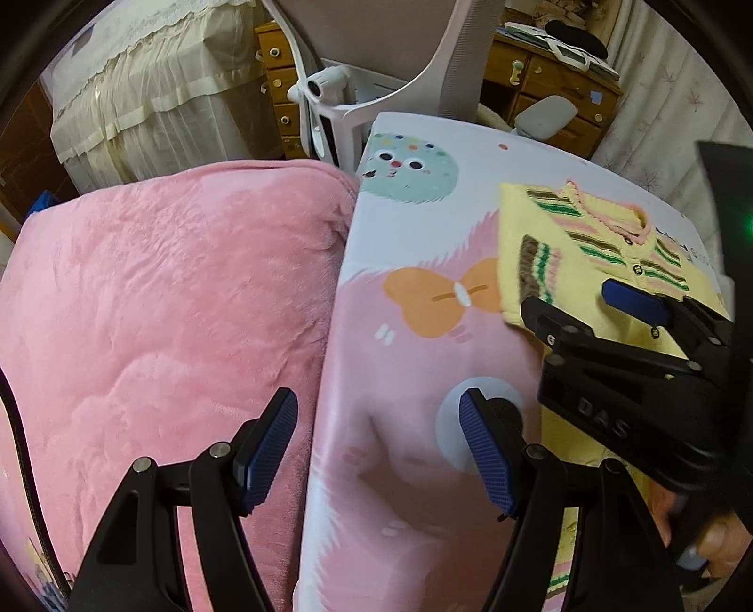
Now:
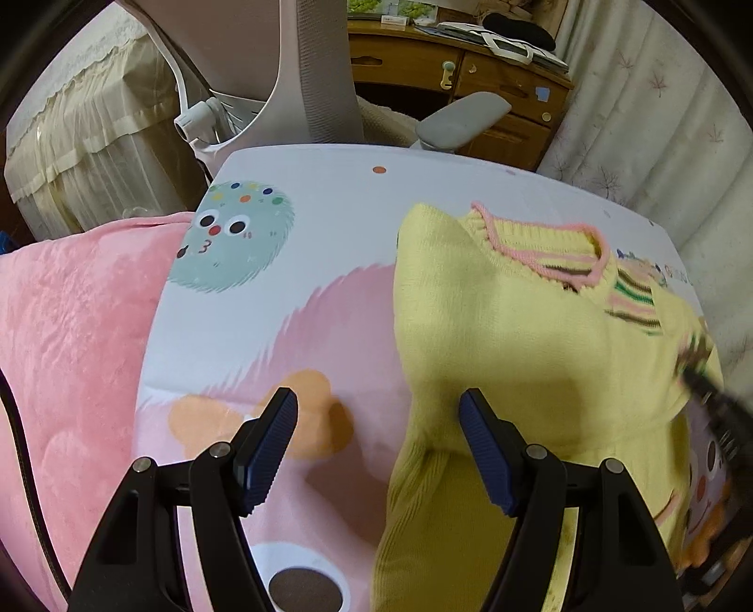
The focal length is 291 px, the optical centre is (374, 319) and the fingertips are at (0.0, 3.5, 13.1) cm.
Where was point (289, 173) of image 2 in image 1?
[442, 137]
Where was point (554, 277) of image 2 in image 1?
[618, 232]
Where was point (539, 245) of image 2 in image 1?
[607, 212]
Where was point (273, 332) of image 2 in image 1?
[465, 234]
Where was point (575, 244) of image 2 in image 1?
[628, 216]
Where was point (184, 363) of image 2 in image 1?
[396, 247]
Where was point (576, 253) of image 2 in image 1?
[630, 222]
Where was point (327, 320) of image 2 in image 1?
[498, 231]
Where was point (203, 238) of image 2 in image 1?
[387, 168]
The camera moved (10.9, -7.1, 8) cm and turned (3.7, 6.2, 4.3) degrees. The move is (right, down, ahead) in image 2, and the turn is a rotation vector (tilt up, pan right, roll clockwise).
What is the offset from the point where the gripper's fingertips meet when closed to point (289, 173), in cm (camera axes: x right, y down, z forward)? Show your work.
In image 1: (442, 137)
Lens distortion: too large to triangulate
Depth by eye ≈ 23.3 cm
Right of the camera ≈ -7.8 cm
Down from the camera ≈ -13.3 cm
Offset = (right, down, depth) - fingertips = (-7.8, -13.3, 23.3) - (0.0, 3.5, 13.1) = (-7.8, -16.8, 10.2) cm
Between the fingers? no
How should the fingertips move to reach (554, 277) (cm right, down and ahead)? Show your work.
In image 1: (618, 232)
Lens distortion: too large to triangulate
Depth by eye ≈ 18.6 cm
Right of the camera ≈ 13.5 cm
Down from the camera ≈ -3.1 cm
Offset = (right, down, depth) - fingertips = (13.5, -3.1, 18.6) - (0.0, 3.5, 13.1) = (13.5, -6.6, 5.5) cm
Between the fingers? no
